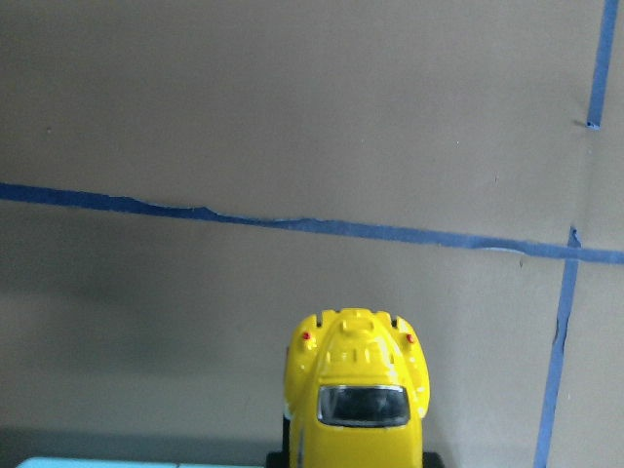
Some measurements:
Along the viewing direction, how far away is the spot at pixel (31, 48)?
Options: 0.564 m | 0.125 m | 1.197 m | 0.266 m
0.266 m
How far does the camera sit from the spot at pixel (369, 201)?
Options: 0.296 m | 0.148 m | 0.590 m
0.296 m
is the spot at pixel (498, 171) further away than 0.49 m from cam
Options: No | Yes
No
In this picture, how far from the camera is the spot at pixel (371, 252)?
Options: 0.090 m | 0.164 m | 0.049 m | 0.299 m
0.299 m
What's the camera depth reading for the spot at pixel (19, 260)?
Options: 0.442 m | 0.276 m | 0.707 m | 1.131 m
0.276 m
